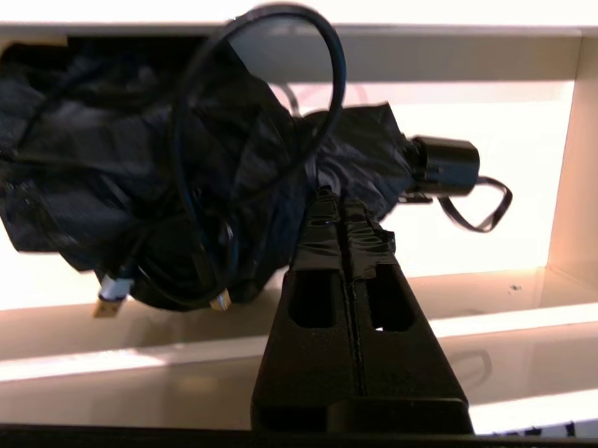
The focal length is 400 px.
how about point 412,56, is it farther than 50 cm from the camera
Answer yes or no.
no

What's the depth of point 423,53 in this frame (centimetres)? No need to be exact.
Roughly 26 cm from the viewpoint.

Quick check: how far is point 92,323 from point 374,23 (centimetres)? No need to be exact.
The distance is about 23 cm.

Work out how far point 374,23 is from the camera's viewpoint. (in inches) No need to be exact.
Depth: 5 in.

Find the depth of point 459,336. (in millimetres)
244 mm.

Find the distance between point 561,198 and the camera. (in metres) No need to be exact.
Estimated at 0.30 m.

